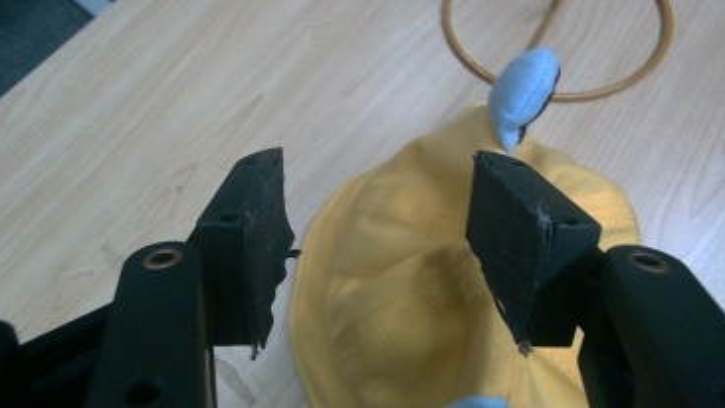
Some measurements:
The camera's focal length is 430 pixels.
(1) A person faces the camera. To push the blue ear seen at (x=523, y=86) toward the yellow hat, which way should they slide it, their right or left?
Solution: Right
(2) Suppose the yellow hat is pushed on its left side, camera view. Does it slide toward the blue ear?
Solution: Yes
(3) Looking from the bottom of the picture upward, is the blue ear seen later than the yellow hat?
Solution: Yes
